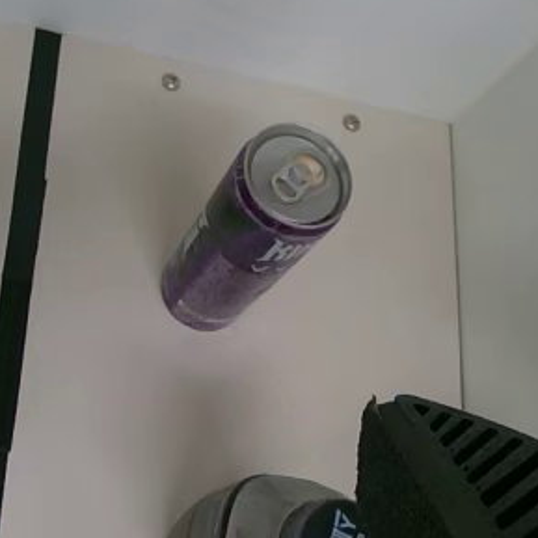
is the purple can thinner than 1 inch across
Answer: No
